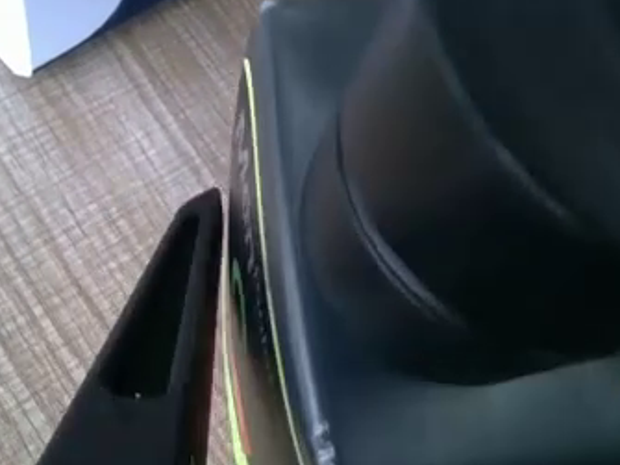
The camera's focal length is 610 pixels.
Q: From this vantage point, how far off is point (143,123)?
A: As far as I can tell, point (143,123) is 0.165 m from the camera.
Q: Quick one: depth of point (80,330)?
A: From the viewpoint of this photo, point (80,330) is 0.146 m away.
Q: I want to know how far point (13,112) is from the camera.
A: The depth at point (13,112) is 0.156 m.
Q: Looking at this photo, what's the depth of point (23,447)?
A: Point (23,447) sits 0.135 m from the camera.
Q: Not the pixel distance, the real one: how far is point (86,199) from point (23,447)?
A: Taking depth into account, point (86,199) and point (23,447) are 0.062 m apart.
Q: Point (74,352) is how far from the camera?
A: Relative to the camera, point (74,352) sits at a depth of 0.144 m.
